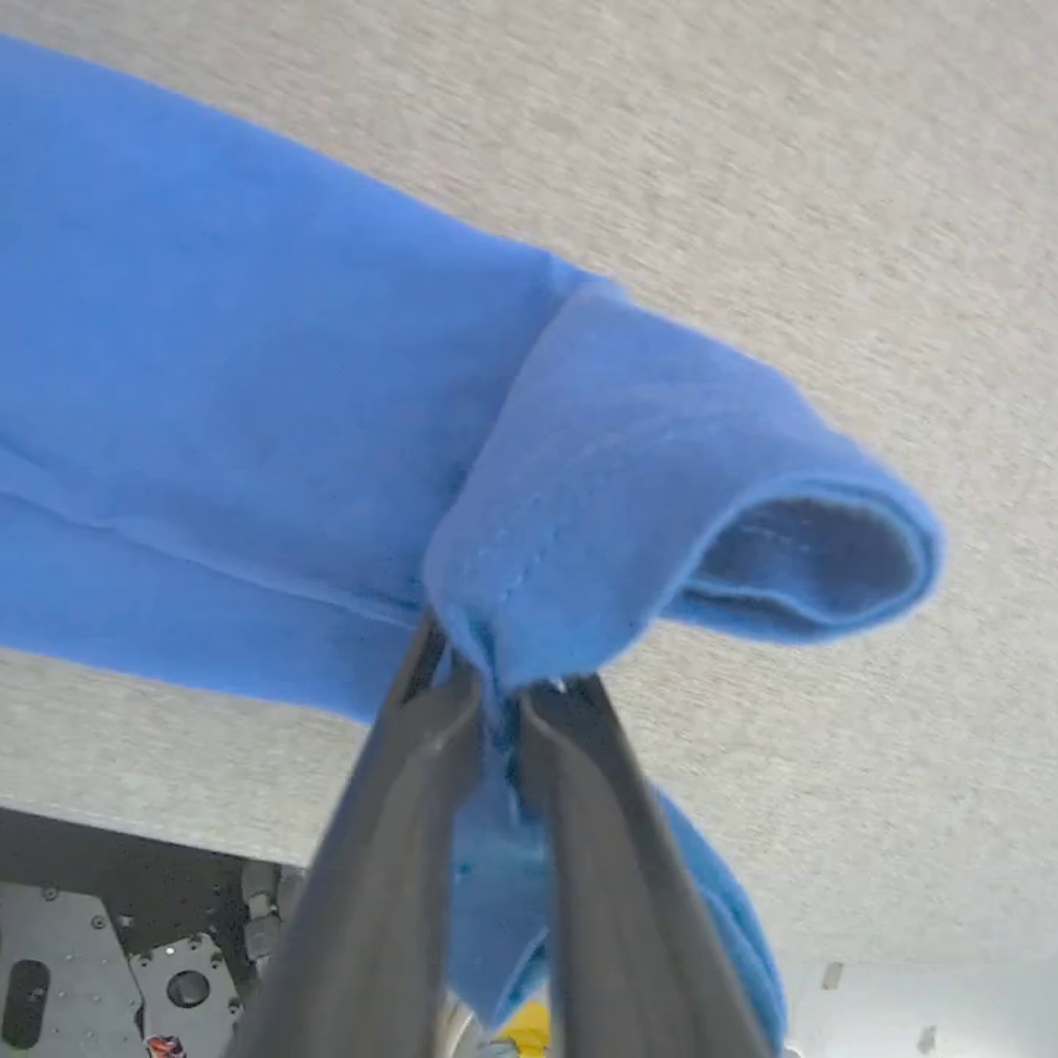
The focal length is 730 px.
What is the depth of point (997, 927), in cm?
27.4
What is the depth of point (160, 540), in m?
0.174
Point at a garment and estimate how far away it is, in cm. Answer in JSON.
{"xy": [229, 413], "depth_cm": 17.2}
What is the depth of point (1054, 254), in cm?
22.5
